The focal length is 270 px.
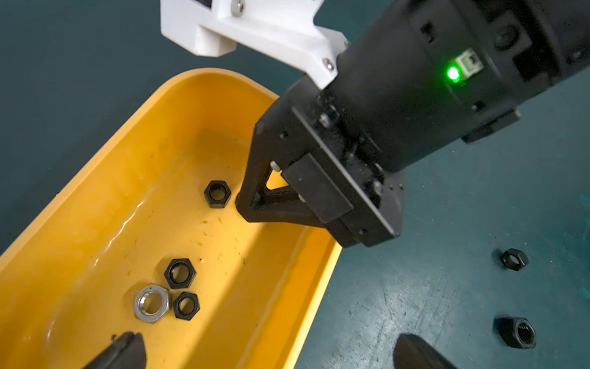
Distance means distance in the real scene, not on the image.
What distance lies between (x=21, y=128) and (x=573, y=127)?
2.120 ft

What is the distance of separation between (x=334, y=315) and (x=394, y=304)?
5.8 cm

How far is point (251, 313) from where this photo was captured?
0.206 metres

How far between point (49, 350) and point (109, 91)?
0.678 ft

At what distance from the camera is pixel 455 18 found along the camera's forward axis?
9.0 cm

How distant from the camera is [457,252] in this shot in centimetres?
28.3

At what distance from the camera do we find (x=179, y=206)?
0.220 metres

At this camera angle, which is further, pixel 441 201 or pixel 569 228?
pixel 569 228

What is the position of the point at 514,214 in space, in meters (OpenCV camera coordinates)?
(0.241, 0.032, 0.322)

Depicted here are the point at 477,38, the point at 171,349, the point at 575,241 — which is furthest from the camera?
the point at 575,241

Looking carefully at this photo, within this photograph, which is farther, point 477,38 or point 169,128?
point 169,128

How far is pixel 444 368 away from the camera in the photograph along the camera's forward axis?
7.6 cm

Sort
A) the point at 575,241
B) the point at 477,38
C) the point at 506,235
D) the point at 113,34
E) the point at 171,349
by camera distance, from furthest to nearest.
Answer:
the point at 575,241, the point at 506,235, the point at 113,34, the point at 171,349, the point at 477,38

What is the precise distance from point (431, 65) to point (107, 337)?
24.0cm

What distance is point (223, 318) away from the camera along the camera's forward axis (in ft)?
0.653

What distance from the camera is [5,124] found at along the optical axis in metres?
0.207

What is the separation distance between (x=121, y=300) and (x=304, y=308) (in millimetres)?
137

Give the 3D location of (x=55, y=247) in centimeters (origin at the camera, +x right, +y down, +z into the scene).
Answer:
(-15.1, 3.7, 15.2)

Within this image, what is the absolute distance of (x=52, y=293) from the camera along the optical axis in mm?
164

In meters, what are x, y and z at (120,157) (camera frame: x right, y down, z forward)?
(-0.121, -0.017, 0.173)

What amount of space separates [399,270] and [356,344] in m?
0.076

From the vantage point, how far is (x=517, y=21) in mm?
85

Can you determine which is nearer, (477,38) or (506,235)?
(477,38)
